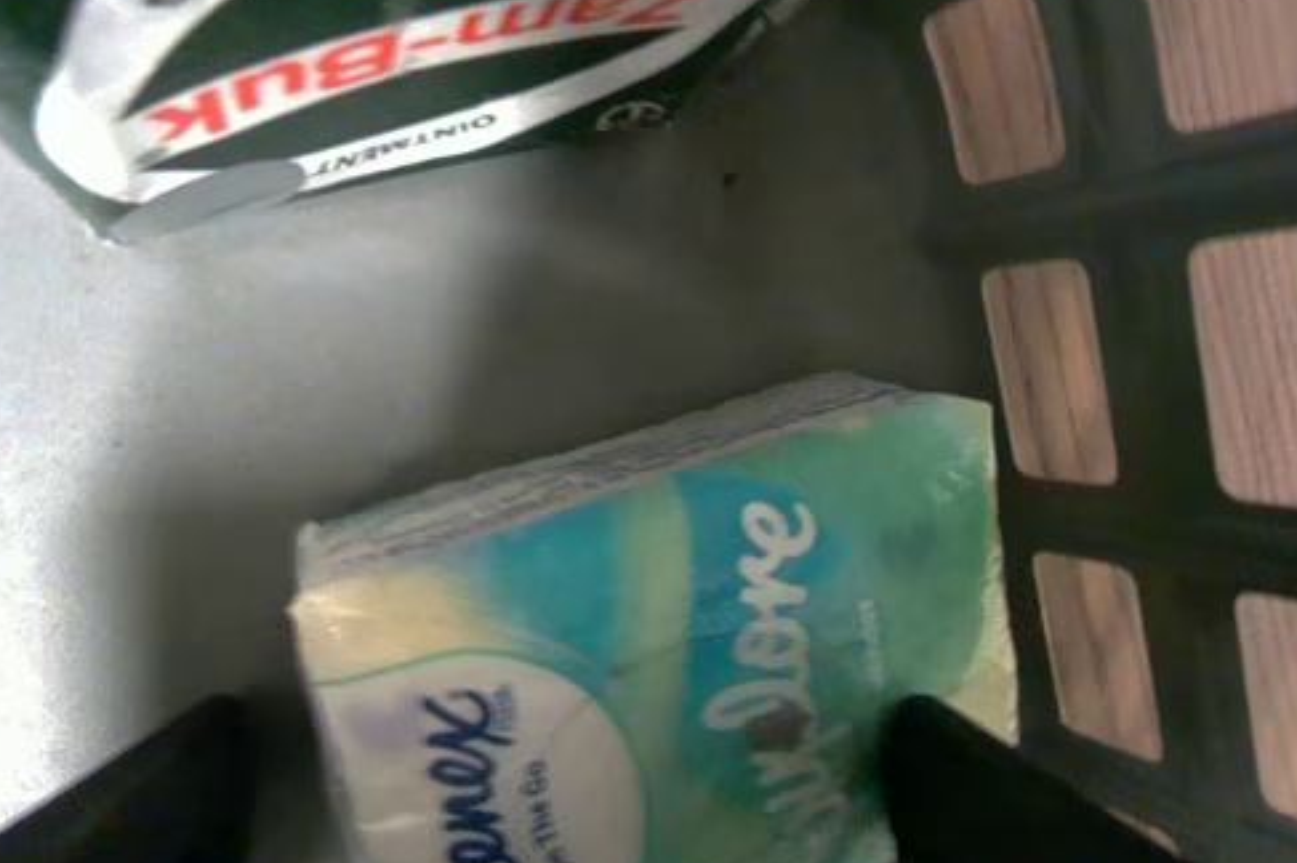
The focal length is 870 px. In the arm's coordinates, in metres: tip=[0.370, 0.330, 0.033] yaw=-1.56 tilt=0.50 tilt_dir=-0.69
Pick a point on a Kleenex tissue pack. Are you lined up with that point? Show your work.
Kleenex tissue pack: at (664, 656)
Spot straight below the gripper: (552, 746)
Error right in the picture ≈ 0.006 m
Error up in the picture ≈ 0.015 m
Picture right, in the arm's axes = (cos(yaw), sin(yaw)) = (cos(-1.56), sin(-1.56)) = (0.011, -1.000)
Picture up, in the arm's axes = (-sin(yaw), cos(yaw)) = (1.000, 0.011)
Move = error right × picture right + error up × picture up = 0.006 × (0.011, -1.000) + 0.015 × (1.000, 0.011) = (0.015, -0.006) m
Target = tip + move = (0.370, 0.330) + (0.015, -0.006) = (0.385, 0.324) m
Length of the move = √(0.015² + (-0.006)²) = 0.016 m
Lined up (within 0.02 m)? 0.016 < 0.02, so yes
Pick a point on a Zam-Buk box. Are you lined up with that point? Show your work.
Zam-Buk box: at (422, 81)
Spot straight below the gripper: (552, 746)
Error right in the picture ≈ -0.017 m
Error up in the picture ≈ 0.064 m
Picture right, in the arm's axes = (cos(yaw), sin(yaw)) = (cos(-1.56), sin(-1.56)) = (0.011, -1.000)
Picture up, in the arm's axes = (-sin(yaw), cos(yaw)) = (1.000, 0.011)
Move = error right × picture right + error up × picture up = -0.017 × (0.011, -1.000) + 0.064 × (1.000, 0.011) = (0.064, 0.018) m
Target = tip + move = (0.370, 0.330) + (0.064, 0.018) = (0.434, 0.348) m
Length of the move = √(0.064² + 0.018²) = 0.066 m
Lined up (within 0.02 m)? 0.066 ≥ 0.02, so no
